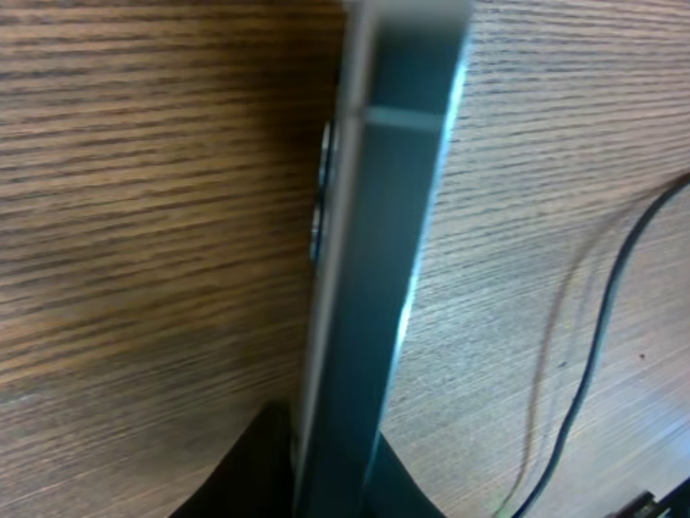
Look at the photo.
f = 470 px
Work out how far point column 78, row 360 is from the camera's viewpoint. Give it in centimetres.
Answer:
Point column 78, row 360 sits about 9.3 cm away.
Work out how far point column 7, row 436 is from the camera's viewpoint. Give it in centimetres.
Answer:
Point column 7, row 436 sits about 9.3 cm away.
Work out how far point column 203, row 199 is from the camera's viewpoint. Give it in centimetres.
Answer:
Point column 203, row 199 sits about 9.3 cm away.
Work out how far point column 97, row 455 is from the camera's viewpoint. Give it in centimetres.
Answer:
Point column 97, row 455 sits about 10.6 cm away.
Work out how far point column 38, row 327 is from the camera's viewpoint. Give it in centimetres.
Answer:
Point column 38, row 327 sits about 8.6 cm away.
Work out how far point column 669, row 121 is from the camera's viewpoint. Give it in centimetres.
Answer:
Point column 669, row 121 sits about 17.8 cm away.
